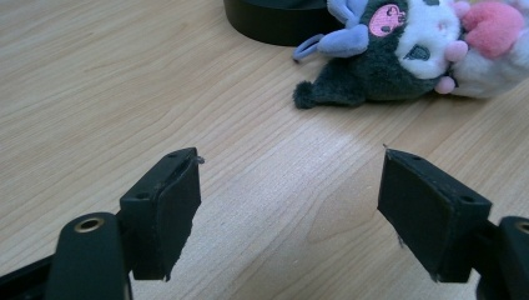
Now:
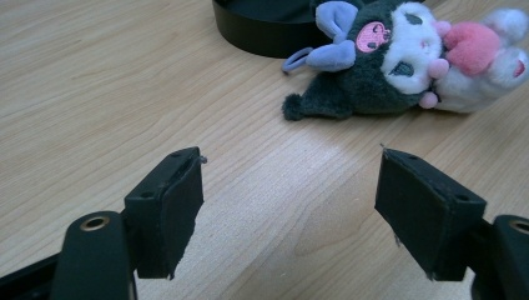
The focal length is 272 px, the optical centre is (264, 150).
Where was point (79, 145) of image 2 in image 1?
[92, 136]
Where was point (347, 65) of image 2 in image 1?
[360, 50]
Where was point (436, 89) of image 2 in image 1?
[453, 73]
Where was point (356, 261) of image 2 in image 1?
[369, 249]
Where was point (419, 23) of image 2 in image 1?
[436, 4]
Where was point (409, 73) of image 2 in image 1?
[425, 56]
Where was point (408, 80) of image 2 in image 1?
[424, 64]
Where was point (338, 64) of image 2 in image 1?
[351, 49]
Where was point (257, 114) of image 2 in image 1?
[268, 103]
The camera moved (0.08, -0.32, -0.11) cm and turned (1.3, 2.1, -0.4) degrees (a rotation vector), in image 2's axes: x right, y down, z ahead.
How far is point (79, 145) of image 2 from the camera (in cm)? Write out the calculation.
Match in image 1: (92, 136)
Lens distortion: small
With the camera's turn undone = (92, 136) rotated by (-1.3, -2.1, 0.4) degrees = (78, 141)
Parallax in y = 141 − 145 = -4 px, too small to triangulate
Depth by eye ≈ 18.2 cm
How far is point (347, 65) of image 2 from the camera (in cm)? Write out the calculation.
Match in image 1: (360, 50)
Lens distortion: small
With the camera's turn undone = (360, 50) rotated by (-1.3, -2.1, 0.4) degrees = (349, 59)
Parallax in y = 59 − 65 = -6 px, too small to triangulate
Depth by eye ≈ 15.7 cm
